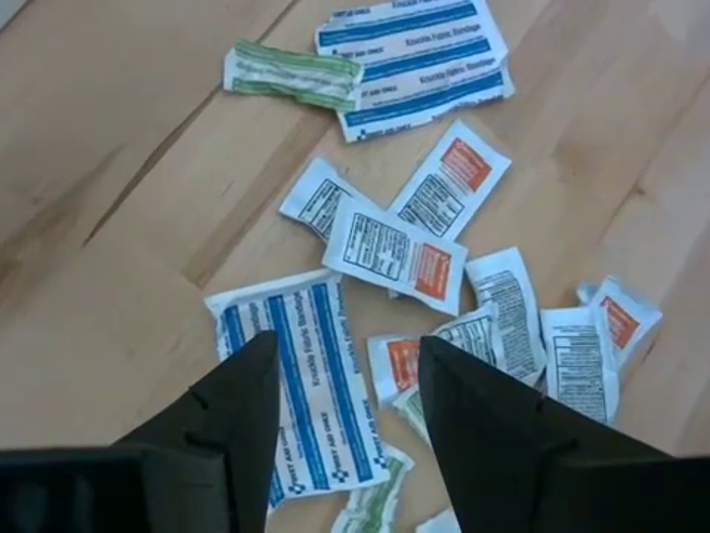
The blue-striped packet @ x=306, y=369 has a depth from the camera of 18.6cm.
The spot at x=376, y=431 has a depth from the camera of 19.3cm.
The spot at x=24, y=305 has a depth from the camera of 15.8cm.
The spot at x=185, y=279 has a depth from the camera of 17.6cm.
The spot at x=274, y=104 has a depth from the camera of 19.2cm.
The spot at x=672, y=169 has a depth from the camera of 25.6cm.
